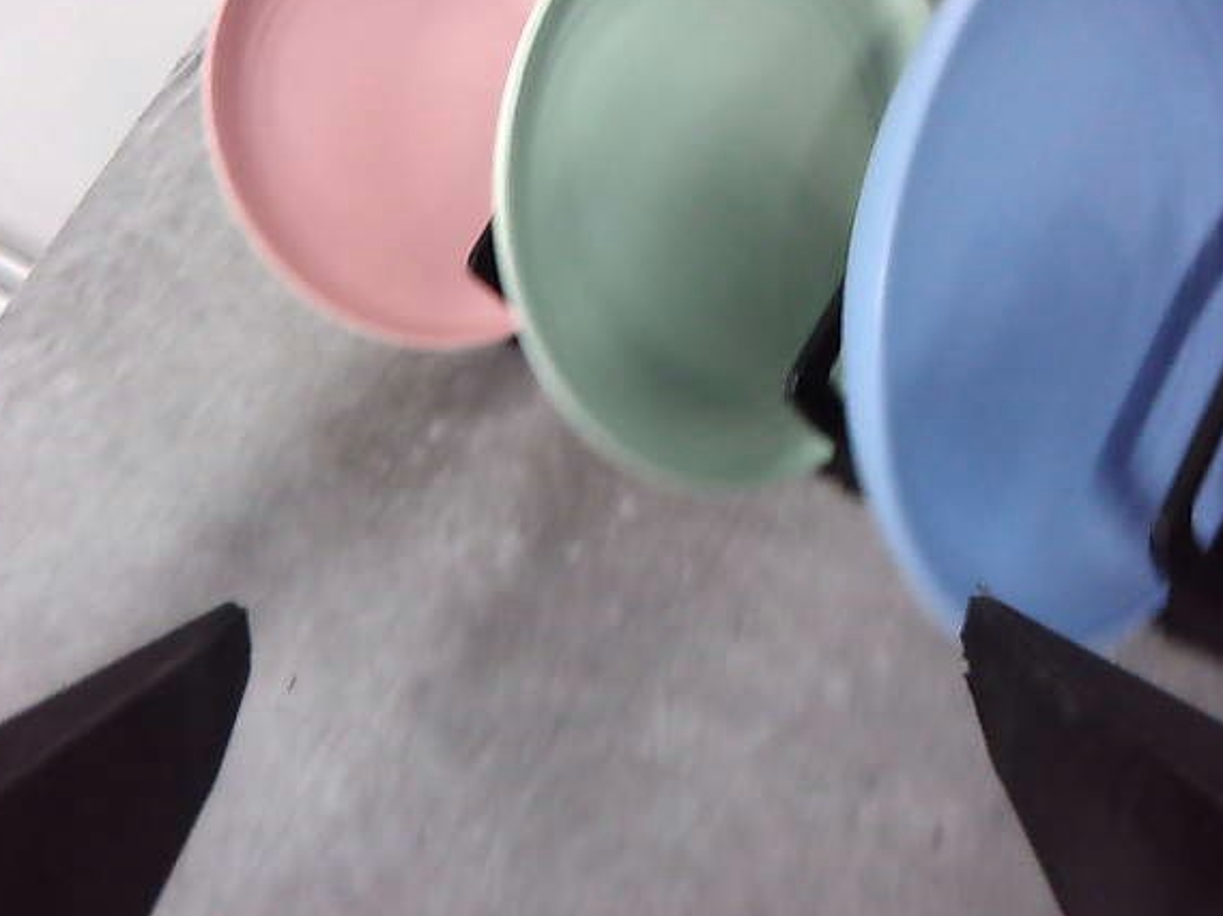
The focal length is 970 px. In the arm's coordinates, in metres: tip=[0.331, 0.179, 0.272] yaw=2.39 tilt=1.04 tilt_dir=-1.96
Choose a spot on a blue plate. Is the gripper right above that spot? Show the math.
Blue plate: at (1065, 246)
Spot straight below the gripper: (1003, 865)
Gap right in the picture: about 0.065 m
Gap up in the picture: about 0.144 m
Picture right, in the arm's axes = (cos(yaw), sin(yaw)) = (cos(2.39), sin(2.39)) = (-0.731, 0.683)
Picture up, in the arm's axes = (-sin(yaw), cos(yaw)) = (-0.683, -0.731)
Move = gap right * picture right + gap up * picture up = 0.065 * (-0.731, 0.683) + 0.144 * (-0.683, -0.731) = (-0.146, -0.061) m
New position = tip + move = (0.331, 0.179) + (-0.146, -0.061) = (0.185, 0.118) m
Length of the move = sqrt((-0.146)^2 + (-0.061)^2) = 0.158 m
Lined up (within 0.02 m)? 0.158 >= 0.02, so no
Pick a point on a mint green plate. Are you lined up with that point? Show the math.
Mint green plate: at (721, 35)
Spot straight below the gripper: (1003, 865)
Gap right in the picture: about -0.015 m
Gap up in the picture: about 0.237 m
Picture right, in the arm's axes = (cos(yaw), sin(yaw)) = (cos(2.39), sin(2.39)) = (-0.731, 0.683)
Picture up, in the arm's axes = (-sin(yaw), cos(yaw)) = (-0.683, -0.731)
Move = gap right * picture right + gap up * picture up = -0.015 * (-0.731, 0.683) + 0.237 * (-0.683, -0.731) = (-0.151, -0.183) m
New position = tip + move = (0.331, 0.179) + (-0.151, -0.183) = (0.180, -0.004) m
Length of the move = sqrt((-0.151)^2 + (-0.183)^2) = 0.237 m
Lined up (within 0.02 m)? 0.237 >= 0.02, so no
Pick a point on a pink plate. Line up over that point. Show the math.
Pink plate: at (366, 31)
Spot straight below the gripper: (1003, 865)
Gap right in the picture: about -0.174 m
Gap up in the picture: about 0.326 m
Picture right, in the arm's axes = (cos(yaw), sin(yaw)) = (cos(2.39), sin(2.39)) = (-0.731, 0.683)
Picture up, in the arm's axes = (-sin(yaw), cos(yaw)) = (-0.683, -0.731)
Move = gap right * picture right + gap up * picture up = -0.174 * (-0.731, 0.683) + 0.326 * (-0.683, -0.731) = (-0.095, -0.357) m
New position = tip + move = (0.331, 0.179) + (-0.095, -0.357) = (0.236, -0.178) m
Length of the move = sqrt((-0.095)^2 + (-0.357)^2) = 0.369 m
Lined up to begin with (within 0.02 m)? 0.369 >= 0.02, so no
